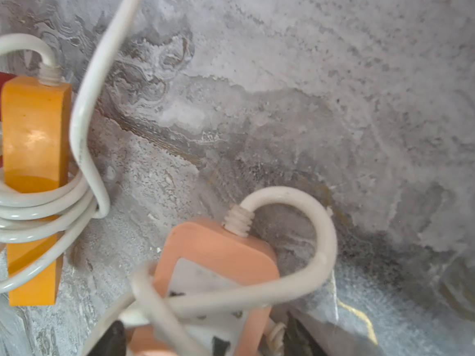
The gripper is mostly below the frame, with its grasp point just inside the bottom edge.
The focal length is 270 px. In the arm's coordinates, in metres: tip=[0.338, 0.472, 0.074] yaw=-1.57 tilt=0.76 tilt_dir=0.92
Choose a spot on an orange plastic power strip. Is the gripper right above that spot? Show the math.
Orange plastic power strip: at (33, 193)
Going straight down, the gripper lands at: (228, 321)
Gap right in the picture ≈ -0.129 m
Gap up in the picture ≈ 0.040 m
Picture right, in the arm's axes = (cos(yaw), sin(yaw)) = (cos(-1.57), sin(-1.57)) = (0.001, -1.000)
Picture up, in the arm's axes = (-sin(yaw), cos(yaw)) = (1.000, 0.001)
Move = gap right × picture right + gap up × picture up = -0.129 × (0.001, -1.000) + 0.040 × (1.000, 0.001) = (0.040, 0.129) m
Goal = tip + move = (0.338, 0.472) + (0.040, 0.129) = (0.378, 0.601) m
Length of the move = √(0.040² + 0.129²) = 0.135 m
Lined up (within 0.02 m)? 0.135 ≥ 0.02, so no
